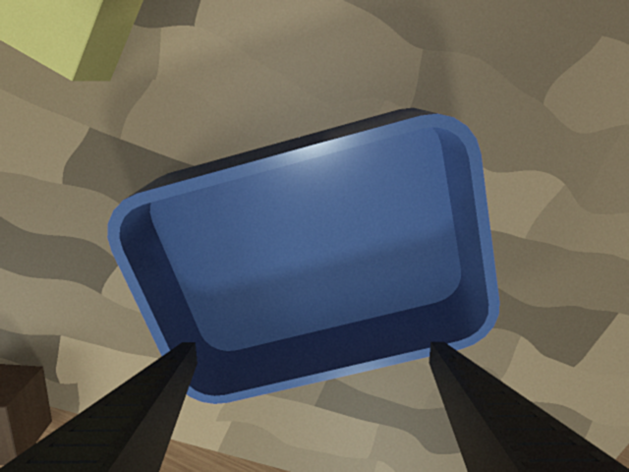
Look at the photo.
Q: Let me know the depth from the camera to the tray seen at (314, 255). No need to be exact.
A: ~22 centimeters
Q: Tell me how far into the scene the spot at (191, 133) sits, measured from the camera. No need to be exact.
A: ~20 centimeters
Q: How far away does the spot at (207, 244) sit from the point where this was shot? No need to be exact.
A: ~21 centimeters
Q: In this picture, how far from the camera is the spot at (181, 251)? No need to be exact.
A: ~22 centimeters
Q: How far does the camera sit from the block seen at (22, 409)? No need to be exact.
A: ~23 centimeters
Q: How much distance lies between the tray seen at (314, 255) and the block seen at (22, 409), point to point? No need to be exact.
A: ~18 centimeters
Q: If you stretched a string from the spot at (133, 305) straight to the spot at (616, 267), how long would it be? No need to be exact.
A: ~27 centimeters
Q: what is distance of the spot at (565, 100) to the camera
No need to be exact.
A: ~20 centimeters
